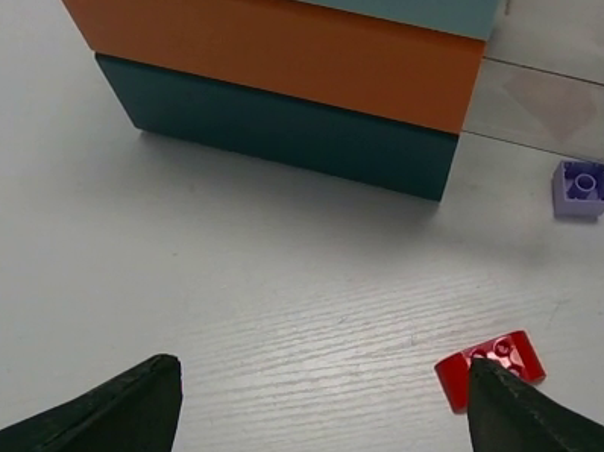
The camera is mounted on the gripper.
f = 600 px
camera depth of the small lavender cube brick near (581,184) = 16 in
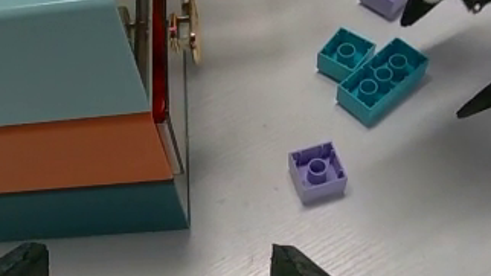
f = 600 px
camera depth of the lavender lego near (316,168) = 17 in
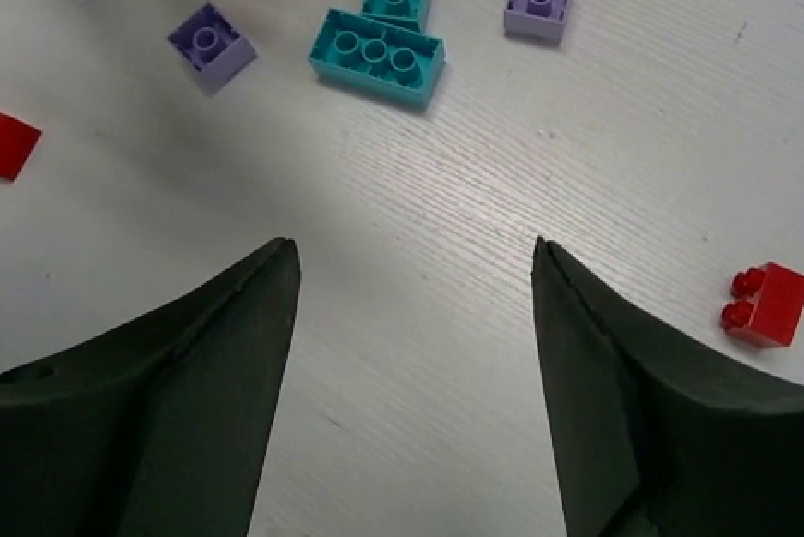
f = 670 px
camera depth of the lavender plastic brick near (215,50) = 14 in
